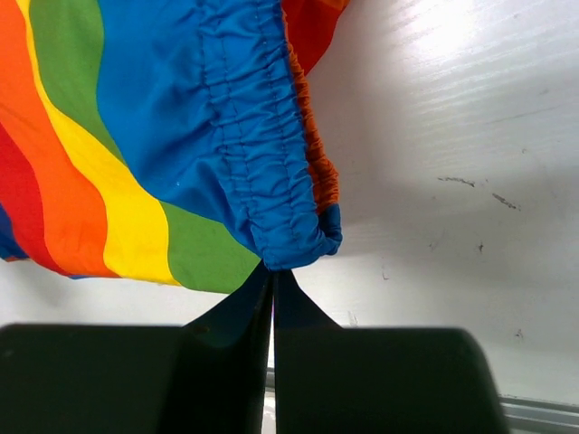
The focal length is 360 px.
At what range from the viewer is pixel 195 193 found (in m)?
0.134

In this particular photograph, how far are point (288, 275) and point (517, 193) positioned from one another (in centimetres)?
10.8

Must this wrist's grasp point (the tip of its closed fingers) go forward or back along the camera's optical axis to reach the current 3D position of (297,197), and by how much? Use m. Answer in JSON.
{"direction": "back", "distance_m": 0.039}

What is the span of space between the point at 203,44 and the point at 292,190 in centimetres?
5.3

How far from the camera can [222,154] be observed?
116 millimetres

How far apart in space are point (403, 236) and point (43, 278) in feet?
1.464

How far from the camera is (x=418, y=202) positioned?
173 millimetres

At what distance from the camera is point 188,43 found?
0.367 feet

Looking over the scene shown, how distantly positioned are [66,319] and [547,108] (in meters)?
0.557

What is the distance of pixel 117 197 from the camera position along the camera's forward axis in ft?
0.650

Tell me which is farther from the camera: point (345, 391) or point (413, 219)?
point (413, 219)

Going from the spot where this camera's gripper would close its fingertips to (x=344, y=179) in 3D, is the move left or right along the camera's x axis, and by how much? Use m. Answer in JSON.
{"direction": "right", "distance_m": 0.035}

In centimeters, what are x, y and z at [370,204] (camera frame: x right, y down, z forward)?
(4.2, -0.9, 18.5)

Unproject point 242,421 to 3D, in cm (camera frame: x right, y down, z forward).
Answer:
(-0.9, 3.9, 6.8)

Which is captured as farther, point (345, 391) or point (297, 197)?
point (297, 197)

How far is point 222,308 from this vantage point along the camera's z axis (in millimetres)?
90

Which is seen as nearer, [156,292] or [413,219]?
[413,219]

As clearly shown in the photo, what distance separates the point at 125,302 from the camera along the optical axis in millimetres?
369

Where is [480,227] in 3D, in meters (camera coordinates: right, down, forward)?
(0.090, 0.002, 0.165)

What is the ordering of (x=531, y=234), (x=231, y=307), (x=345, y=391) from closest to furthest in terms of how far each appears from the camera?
(x=345, y=391), (x=231, y=307), (x=531, y=234)

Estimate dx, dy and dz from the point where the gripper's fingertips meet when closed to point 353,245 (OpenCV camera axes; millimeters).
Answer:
(43, -3, 53)

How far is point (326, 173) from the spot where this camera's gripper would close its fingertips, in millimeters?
46

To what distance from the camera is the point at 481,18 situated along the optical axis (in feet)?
0.416

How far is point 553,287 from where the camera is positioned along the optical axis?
0.164 metres

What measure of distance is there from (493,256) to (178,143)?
0.152 meters

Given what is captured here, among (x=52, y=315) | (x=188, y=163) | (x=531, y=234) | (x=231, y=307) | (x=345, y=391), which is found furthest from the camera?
(x=52, y=315)
